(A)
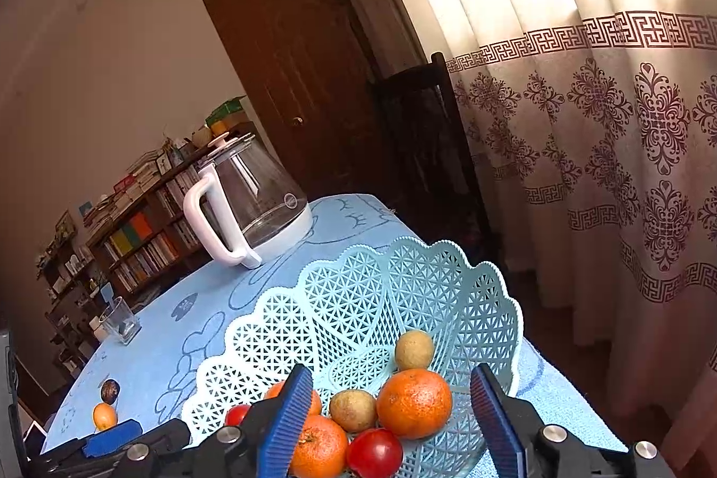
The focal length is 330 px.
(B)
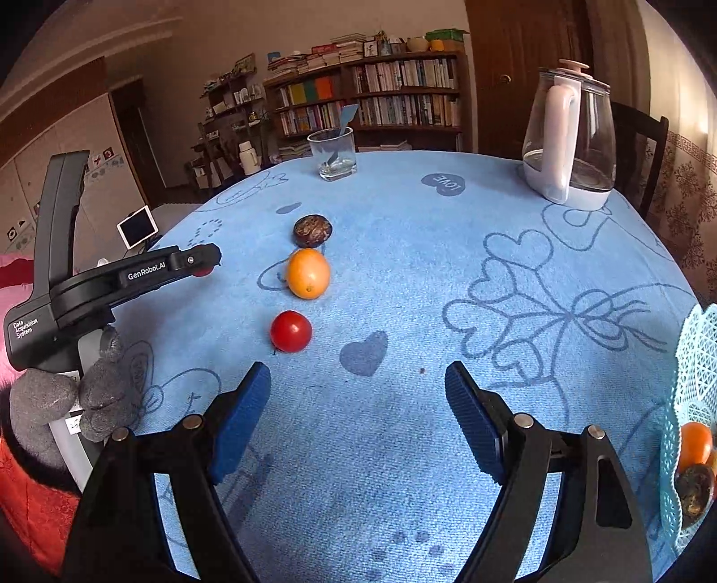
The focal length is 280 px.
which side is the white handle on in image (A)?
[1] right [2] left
[2]

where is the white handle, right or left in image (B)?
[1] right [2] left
[1]

